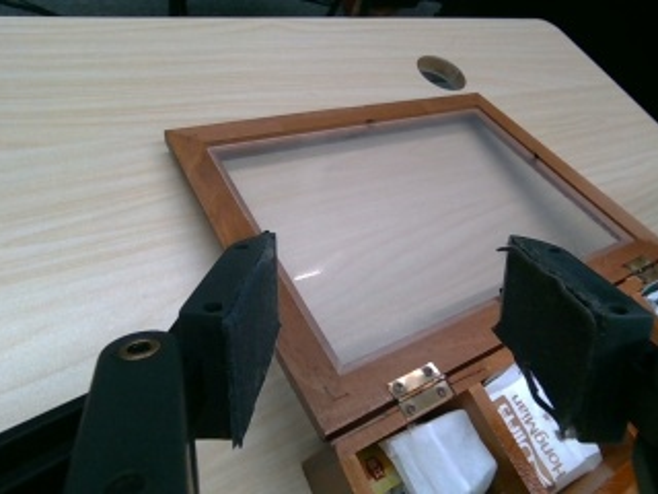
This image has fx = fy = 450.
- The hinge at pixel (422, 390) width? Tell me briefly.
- My estimate is 0.6 inches.
